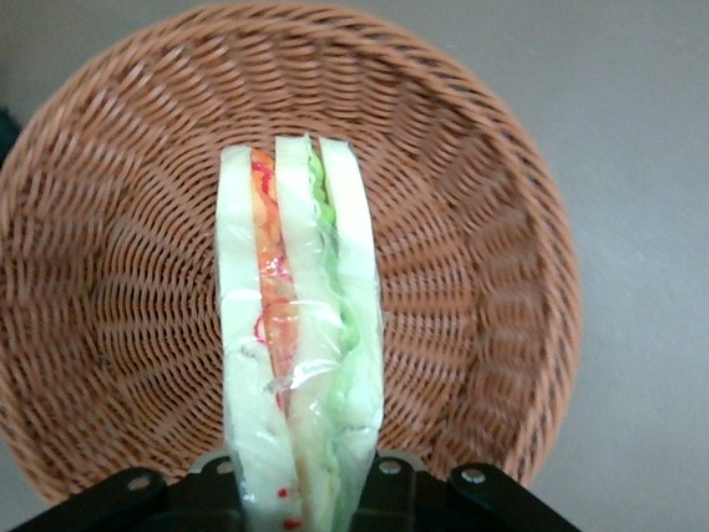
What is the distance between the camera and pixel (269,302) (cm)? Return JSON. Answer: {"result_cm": 13.1}
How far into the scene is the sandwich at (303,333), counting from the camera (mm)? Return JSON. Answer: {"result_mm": 128}
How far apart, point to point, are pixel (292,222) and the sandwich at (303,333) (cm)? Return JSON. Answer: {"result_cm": 3.4}
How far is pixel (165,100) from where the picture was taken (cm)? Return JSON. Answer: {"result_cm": 24.5}
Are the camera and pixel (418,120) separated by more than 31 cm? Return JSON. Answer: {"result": false}
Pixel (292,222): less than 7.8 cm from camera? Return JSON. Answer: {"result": false}
